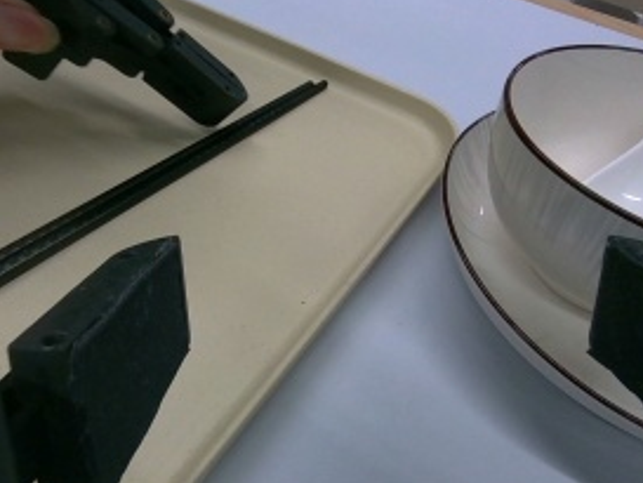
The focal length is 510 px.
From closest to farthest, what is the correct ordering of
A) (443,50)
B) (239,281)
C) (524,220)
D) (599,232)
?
(599,232), (524,220), (239,281), (443,50)

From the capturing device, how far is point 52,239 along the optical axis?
0.190 m

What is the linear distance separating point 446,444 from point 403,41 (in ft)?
0.868

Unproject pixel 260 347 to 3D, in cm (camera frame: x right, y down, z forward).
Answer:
(-2.0, 3.4, 16.8)

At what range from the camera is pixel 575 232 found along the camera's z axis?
0.459 feet

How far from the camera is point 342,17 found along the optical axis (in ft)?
1.143

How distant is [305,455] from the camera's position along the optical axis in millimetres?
148

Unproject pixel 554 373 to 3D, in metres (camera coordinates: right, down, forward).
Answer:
(0.066, 0.037, 0.141)

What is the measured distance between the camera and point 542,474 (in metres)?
0.147

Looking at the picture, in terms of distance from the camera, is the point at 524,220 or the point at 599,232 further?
the point at 524,220

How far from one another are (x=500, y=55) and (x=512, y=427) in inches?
10.18

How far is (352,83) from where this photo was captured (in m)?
0.277

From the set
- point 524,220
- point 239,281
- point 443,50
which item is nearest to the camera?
point 524,220

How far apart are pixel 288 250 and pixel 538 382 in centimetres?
9.9

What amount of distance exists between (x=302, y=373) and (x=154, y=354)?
0.090 meters

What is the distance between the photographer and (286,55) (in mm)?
291

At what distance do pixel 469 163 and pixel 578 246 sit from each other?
0.075 metres

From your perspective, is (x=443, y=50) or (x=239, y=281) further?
(x=443, y=50)

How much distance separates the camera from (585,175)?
199 millimetres

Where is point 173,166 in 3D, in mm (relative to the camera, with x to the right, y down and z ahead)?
(-63, -32, 221)

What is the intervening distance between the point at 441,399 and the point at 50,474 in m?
0.122

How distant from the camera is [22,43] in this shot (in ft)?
0.594

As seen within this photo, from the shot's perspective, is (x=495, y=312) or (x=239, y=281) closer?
(x=495, y=312)
